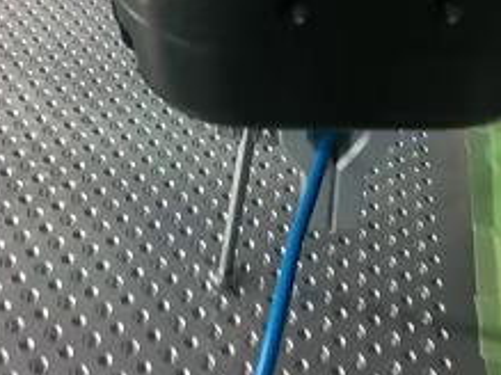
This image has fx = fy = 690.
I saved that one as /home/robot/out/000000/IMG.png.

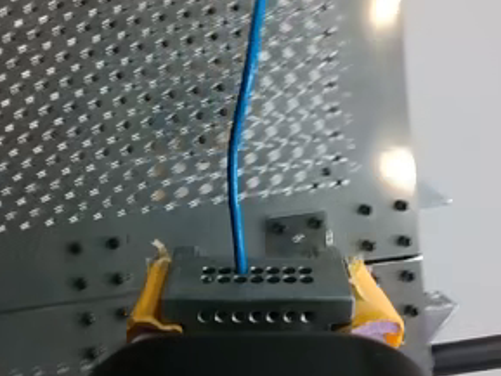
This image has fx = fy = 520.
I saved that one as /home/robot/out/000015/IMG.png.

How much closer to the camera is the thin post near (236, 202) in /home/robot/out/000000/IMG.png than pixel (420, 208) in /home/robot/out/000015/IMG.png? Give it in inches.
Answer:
3.4 inches
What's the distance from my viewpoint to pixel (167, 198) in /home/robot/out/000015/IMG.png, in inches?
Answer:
about 17.0 inches
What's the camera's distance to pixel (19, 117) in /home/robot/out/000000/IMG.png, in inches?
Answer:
about 19.5 inches
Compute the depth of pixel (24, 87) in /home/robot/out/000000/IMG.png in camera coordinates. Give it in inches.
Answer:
about 20.5 inches
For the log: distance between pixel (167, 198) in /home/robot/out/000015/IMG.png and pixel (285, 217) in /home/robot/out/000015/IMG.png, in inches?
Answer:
about 3.9 inches
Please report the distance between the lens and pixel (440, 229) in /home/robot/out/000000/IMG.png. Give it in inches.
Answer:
about 18.5 inches
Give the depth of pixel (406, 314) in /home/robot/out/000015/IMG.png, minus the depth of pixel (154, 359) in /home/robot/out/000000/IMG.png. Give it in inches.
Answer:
3.1 inches
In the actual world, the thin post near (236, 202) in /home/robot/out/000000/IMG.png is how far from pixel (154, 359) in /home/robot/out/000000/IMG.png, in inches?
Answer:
about 3.6 inches
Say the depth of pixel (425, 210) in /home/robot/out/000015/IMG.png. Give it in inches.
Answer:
about 18.2 inches
